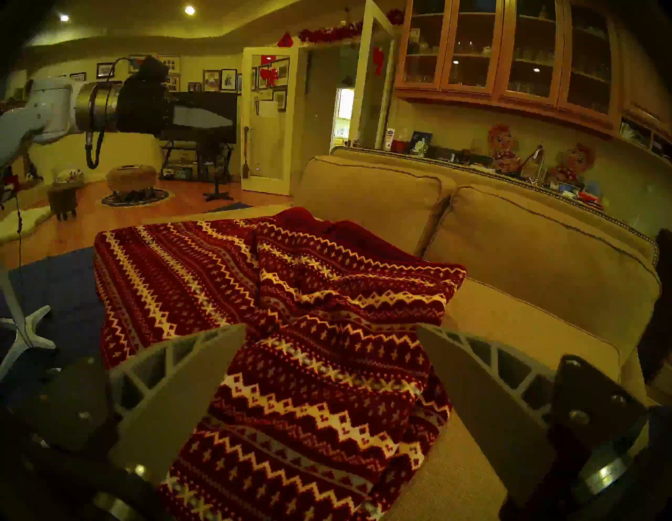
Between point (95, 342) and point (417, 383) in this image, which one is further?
point (95, 342)

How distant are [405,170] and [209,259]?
0.689 metres

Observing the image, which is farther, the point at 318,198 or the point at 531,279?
the point at 318,198

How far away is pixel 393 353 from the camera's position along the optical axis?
307mm

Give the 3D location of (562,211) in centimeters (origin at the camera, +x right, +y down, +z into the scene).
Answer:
(70.7, -14.3, 67.5)

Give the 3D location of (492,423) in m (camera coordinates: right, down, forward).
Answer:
(0.046, 0.047, 0.063)

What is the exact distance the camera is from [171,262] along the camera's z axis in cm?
47.6

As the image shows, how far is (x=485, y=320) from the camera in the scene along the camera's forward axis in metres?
0.469

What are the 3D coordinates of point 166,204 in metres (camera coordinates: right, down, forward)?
(-2.069, -0.675, 3.033)

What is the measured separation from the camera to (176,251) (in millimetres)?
515

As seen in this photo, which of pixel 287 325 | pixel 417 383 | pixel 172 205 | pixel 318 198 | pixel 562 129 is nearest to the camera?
pixel 417 383

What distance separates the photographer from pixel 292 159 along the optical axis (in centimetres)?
371.1

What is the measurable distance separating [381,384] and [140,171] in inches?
151.06

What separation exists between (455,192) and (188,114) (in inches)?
28.30

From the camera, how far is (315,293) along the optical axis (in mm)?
436

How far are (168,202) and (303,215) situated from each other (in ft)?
10.535

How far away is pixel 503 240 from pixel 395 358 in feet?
1.692

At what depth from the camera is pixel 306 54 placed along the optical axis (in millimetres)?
3126

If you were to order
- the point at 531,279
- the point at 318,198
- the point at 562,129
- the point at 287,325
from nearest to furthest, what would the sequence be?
the point at 287,325
the point at 531,279
the point at 318,198
the point at 562,129

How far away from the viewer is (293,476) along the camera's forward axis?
0.657 ft

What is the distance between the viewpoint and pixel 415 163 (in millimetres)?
1013

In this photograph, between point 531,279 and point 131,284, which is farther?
point 531,279

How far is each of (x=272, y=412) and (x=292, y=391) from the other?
33mm
